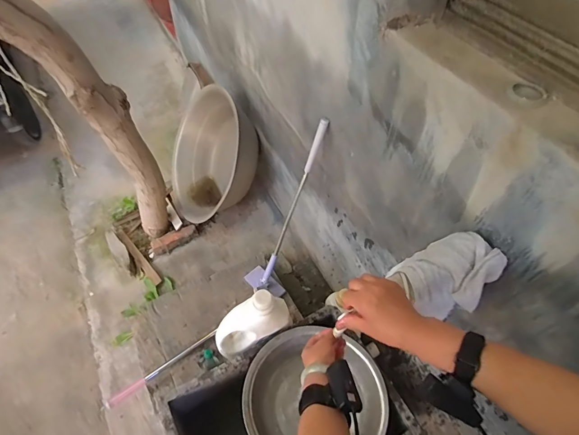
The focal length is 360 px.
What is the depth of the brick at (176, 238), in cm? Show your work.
Edge pixels: (151, 250), (196, 229)
Actual span ≈ 26.2 cm
Span in pixels = √((196 - 151)² + (250 - 229)²) = 50 px
Distance = focal length · actual span / span in pixels = 360 · 26.2 / 50 = 188.6 cm
